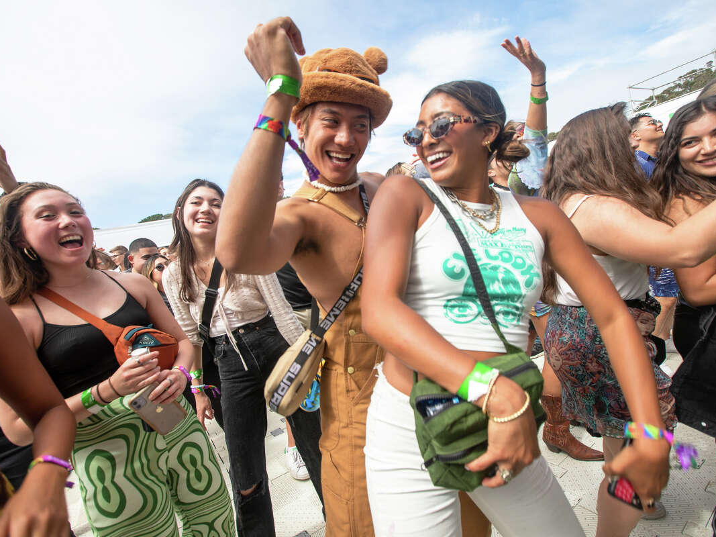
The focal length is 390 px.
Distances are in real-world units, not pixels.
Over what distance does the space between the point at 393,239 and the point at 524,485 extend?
2.78ft

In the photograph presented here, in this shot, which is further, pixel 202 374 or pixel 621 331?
pixel 202 374

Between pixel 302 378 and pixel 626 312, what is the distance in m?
1.14

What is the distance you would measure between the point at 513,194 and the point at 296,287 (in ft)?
4.79

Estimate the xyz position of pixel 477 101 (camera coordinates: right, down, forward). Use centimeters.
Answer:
(44, -61, 142)

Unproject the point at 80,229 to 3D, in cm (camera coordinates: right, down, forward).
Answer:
(-134, -19, 191)

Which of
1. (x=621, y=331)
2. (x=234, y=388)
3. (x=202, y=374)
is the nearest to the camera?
(x=621, y=331)

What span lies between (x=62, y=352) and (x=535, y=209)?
2.03 meters

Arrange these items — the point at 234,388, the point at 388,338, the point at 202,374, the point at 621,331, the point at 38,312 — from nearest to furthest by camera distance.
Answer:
the point at 388,338
the point at 621,331
the point at 38,312
the point at 234,388
the point at 202,374

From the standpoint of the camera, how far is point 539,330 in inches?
142

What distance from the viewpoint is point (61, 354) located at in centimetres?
170

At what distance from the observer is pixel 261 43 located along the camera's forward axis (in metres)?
1.10

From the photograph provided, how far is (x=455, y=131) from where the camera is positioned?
4.48ft

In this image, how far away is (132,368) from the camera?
167cm

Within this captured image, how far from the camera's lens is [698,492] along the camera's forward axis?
241 centimetres

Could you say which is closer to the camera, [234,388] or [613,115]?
[613,115]

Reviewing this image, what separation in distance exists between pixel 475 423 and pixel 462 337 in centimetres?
28

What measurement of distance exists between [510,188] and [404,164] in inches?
46.3

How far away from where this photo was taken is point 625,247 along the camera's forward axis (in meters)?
1.67

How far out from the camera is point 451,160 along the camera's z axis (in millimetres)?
1365

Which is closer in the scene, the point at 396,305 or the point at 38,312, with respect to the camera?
the point at 396,305

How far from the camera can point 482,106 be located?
143 centimetres

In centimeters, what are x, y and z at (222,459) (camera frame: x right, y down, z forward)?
(-130, 184, 378)
